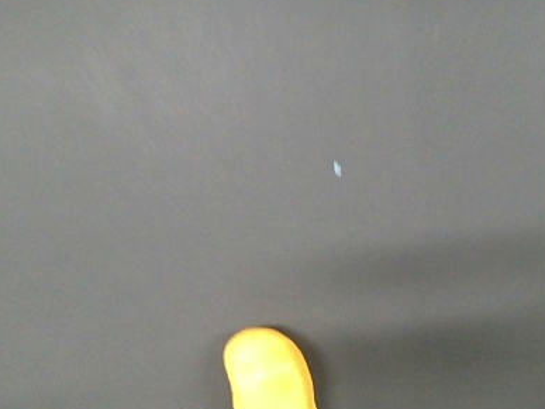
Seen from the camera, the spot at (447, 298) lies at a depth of 401 millimetres.
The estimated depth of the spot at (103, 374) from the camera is 424 millimetres.
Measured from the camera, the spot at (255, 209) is 403 millimetres away.
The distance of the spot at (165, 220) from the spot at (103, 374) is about 134 millimetres.
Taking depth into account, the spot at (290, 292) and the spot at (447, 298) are 118 millimetres apart.
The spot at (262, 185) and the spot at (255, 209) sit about 18 millimetres from each other.
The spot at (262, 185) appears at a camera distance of 401 millimetres.
